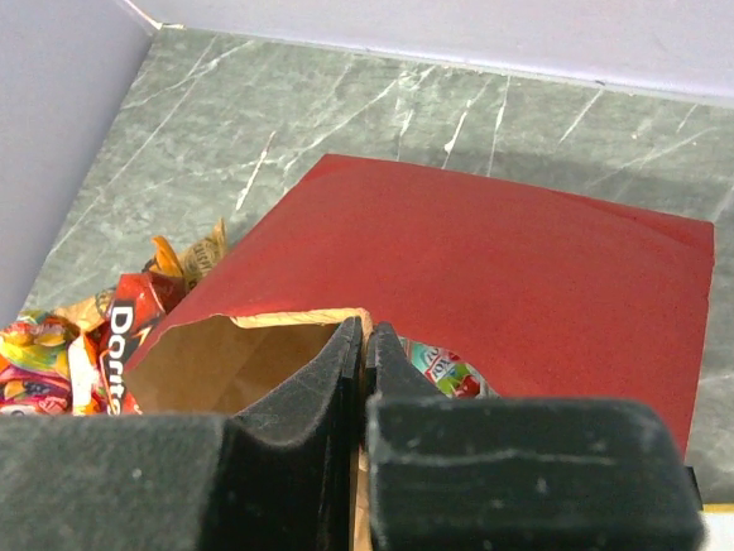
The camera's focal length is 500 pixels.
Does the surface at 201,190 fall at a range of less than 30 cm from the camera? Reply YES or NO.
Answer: NO
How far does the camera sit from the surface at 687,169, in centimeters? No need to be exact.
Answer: The camera is 42 cm from the surface at 687,169.
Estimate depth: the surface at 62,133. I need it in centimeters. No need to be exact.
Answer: 70 cm, roughly.
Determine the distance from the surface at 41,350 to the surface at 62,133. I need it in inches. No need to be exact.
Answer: Around 14 in, point to point.
